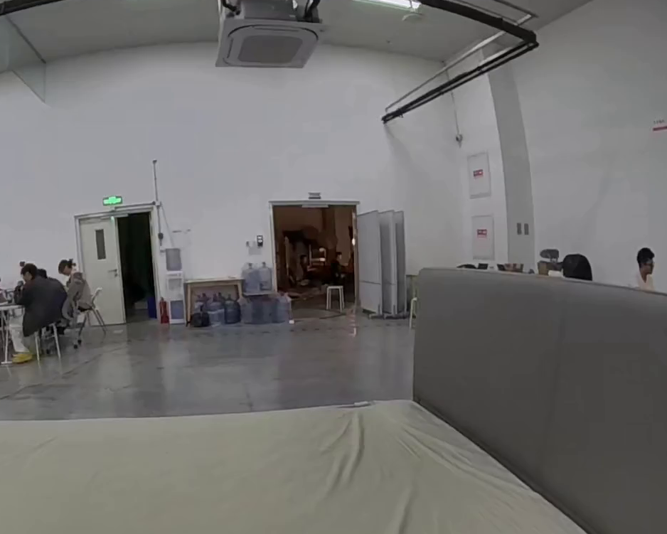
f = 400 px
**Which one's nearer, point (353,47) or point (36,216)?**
point (36,216)

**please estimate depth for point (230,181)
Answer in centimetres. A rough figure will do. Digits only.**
695

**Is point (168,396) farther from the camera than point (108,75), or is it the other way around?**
point (108,75)

